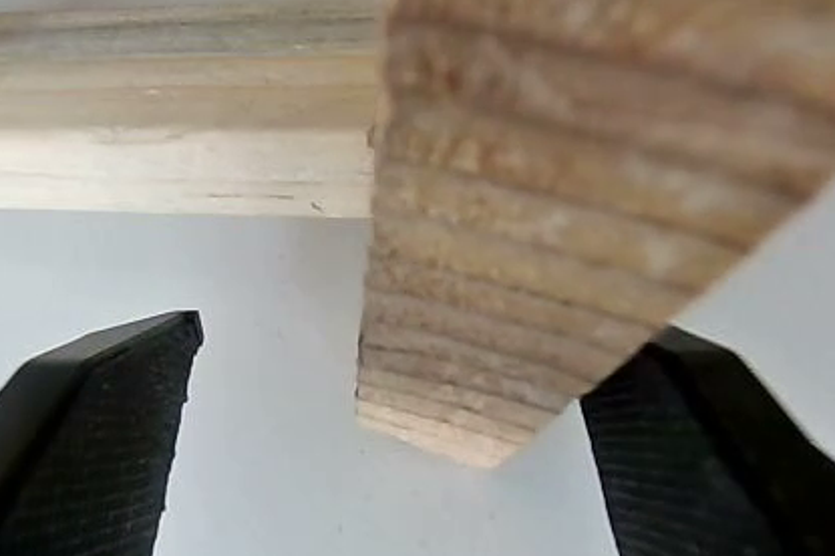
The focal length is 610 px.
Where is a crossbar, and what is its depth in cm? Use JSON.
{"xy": [43, 127], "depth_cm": 10.4}
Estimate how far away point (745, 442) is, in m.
0.059
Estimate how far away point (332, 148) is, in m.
0.095
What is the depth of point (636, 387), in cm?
7.1
